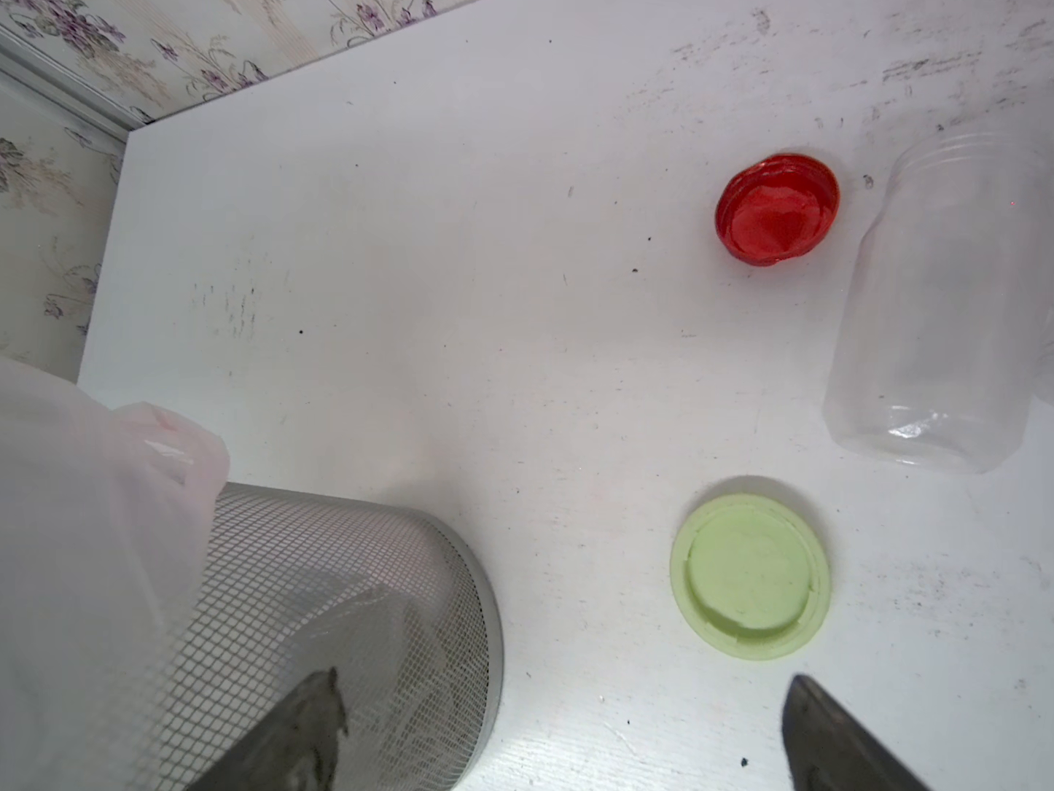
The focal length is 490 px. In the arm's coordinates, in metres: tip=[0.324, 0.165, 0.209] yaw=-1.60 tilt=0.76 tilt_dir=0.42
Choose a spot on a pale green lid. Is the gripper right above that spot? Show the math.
Pale green lid: pixel (749, 577)
Where the gripper would land: (696, 594)
Offset right in the picture ≈ 0.028 m
Offset up in the picture ≈ 0.010 m
Picture right, in the arm's axes = (cos(yaw), sin(yaw)) = (cos(-1.60), sin(-1.60)) = (-0.029, -1.000)
Picture up, in the arm's axes = (-sin(yaw), cos(yaw)) = (1.000, -0.029)
Move = offset right · picture right + offset up · picture up = 0.028 · (-0.029, -1.000) + 0.010 · (1.000, -0.029) = (0.009, -0.028) m
New position = tip + move = (0.324, 0.165) + (0.009, -0.028) = (0.333, 0.137) m
Distance to move = √(0.009² + (-0.028)²) = 0.029 m
Lined up (within 0.02 m)? 0.029 ≥ 0.02, so no
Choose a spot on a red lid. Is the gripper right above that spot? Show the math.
Red lid: pixel (778, 208)
Where the gripper would land: (696, 594)
Offset right in the picture ≈ 0.058 m
Offset up in the picture ≈ 0.207 m
Picture right, in the arm's axes = (cos(yaw), sin(yaw)) = (cos(-1.60), sin(-1.60)) = (-0.029, -1.000)
Picture up, in the arm's axes = (-sin(yaw), cos(yaw)) = (1.000, -0.029)
Move = offset right · picture right + offset up · picture up = 0.058 · (-0.029, -1.000) + 0.207 · (1.000, -0.029) = (0.205, -0.064) m
New position = tip + move = (0.324, 0.165) + (0.205, -0.064) = (0.529, 0.101) m
Distance to move = √(0.205² + (-0.064)²) = 0.215 m
Lined up (within 0.02 m)? 0.215 ≥ 0.02, so no
